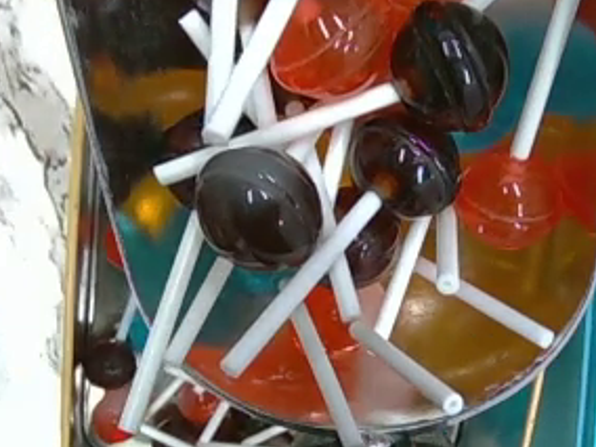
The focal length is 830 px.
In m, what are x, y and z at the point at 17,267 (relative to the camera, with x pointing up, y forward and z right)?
(-0.012, 0.233, -0.074)

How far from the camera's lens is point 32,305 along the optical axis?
0.770 ft

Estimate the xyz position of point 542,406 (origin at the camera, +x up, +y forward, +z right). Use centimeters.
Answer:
(-5.1, 22.1, 6.8)

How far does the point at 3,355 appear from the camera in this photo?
0.236 metres

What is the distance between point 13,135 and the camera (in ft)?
0.746

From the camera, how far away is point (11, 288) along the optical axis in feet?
0.766

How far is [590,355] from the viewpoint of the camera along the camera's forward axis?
0.202m

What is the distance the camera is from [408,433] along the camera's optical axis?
0.116 metres

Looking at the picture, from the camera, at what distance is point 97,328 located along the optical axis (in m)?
0.229

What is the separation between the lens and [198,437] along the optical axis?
228 millimetres

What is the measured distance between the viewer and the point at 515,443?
219 millimetres
